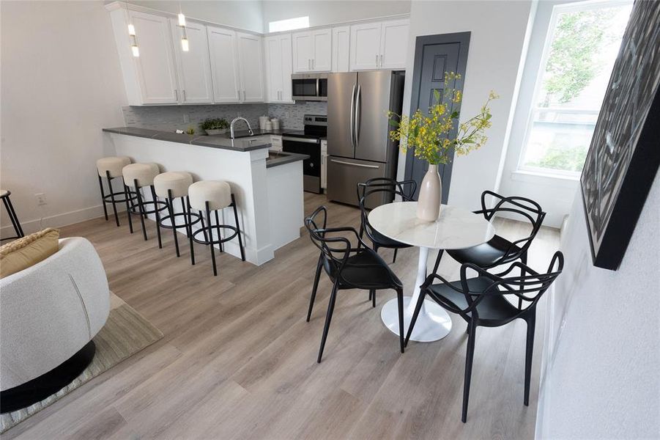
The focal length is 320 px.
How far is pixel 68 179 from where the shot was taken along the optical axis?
3938 mm

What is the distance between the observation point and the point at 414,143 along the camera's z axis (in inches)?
76.1

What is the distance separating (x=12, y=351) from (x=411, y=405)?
1.97 meters

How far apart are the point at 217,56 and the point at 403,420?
521cm

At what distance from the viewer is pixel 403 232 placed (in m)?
1.95

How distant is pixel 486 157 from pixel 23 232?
5299 millimetres

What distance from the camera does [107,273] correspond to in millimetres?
2914

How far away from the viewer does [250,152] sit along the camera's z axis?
8.99ft

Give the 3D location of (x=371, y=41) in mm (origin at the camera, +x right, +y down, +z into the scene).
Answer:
(568, -2428, 4383)

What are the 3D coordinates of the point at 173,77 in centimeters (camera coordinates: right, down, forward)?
(-212, -194, 438)

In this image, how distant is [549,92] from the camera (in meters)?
3.90

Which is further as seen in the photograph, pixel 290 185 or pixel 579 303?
pixel 290 185

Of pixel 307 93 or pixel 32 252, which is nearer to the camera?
pixel 32 252

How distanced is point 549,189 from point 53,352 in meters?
4.96

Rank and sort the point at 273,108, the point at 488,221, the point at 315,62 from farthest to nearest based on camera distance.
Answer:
the point at 273,108 → the point at 315,62 → the point at 488,221

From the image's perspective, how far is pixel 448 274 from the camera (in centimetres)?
301

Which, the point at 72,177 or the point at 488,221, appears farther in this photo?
the point at 72,177

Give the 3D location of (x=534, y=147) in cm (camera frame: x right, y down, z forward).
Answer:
(263, -93, 414)

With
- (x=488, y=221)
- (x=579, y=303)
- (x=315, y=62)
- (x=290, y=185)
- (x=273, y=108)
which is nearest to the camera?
(x=579, y=303)

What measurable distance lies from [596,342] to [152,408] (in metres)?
1.99

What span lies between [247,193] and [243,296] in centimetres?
92

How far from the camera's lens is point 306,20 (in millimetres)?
5328

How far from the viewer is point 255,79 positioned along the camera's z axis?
555cm
